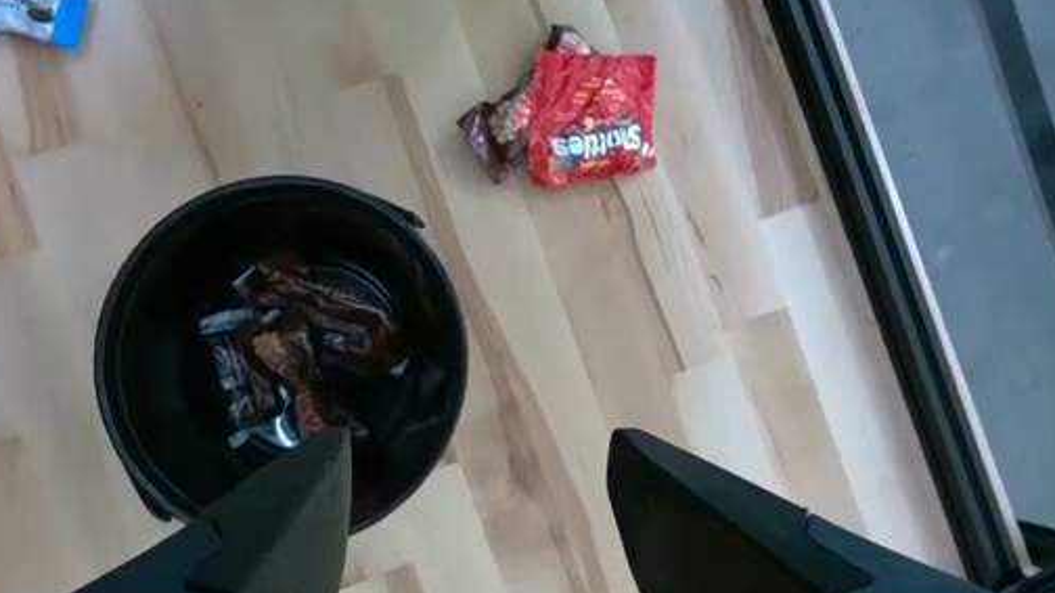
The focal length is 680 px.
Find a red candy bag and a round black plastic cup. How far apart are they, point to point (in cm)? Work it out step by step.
Red candy bag: pixel (591, 133), depth ~ 38.7 cm
Round black plastic cup: pixel (260, 216), depth ~ 30.4 cm
Offset across the image ~ 17.8 cm
Depth offset = 38.7 - 30.4 = 8.3 cm
Total distance = sqrt(offset across the image**2 + depth offset**2) = sqrt(17.8**2 + 8.3**2) = 19.6 cm
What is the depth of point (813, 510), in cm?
40.9
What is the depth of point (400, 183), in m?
0.391
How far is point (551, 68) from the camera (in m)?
0.372
